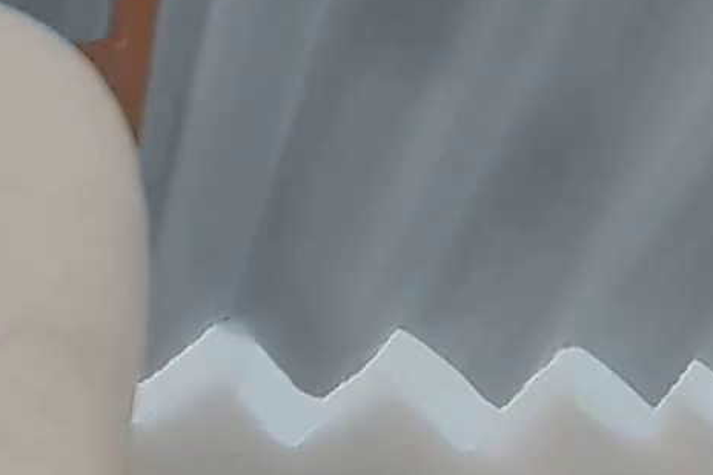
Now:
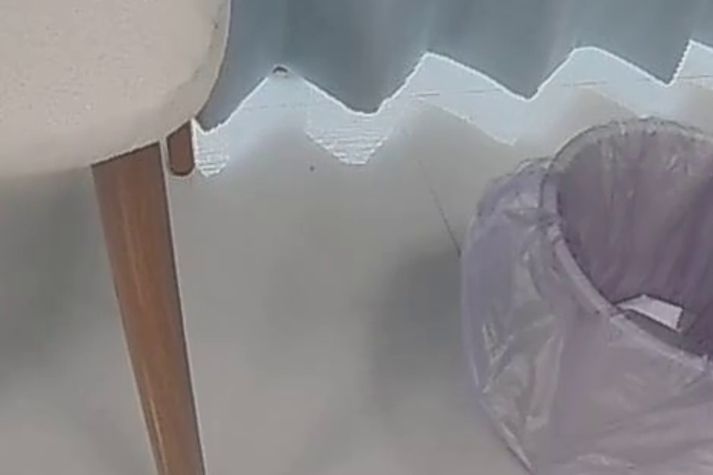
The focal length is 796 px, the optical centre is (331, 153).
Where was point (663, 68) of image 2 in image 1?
[653, 389]
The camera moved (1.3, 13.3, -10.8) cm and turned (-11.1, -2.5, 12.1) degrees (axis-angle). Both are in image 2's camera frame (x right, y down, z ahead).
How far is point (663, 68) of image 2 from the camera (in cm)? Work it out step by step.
In image 1: (653, 389)
Lens distortion: too large to triangulate
Depth ≈ 103.1 cm
